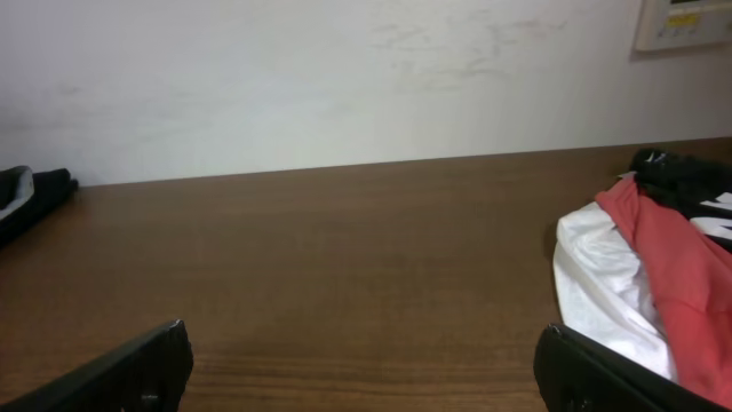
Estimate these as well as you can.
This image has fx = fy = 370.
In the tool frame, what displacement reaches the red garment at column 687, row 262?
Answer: 27.8 cm to the right, 10.5 cm down, 19.7 cm forward.
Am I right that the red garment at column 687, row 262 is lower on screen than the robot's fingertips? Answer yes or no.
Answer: No.
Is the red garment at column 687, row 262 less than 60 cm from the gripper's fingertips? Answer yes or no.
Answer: Yes.
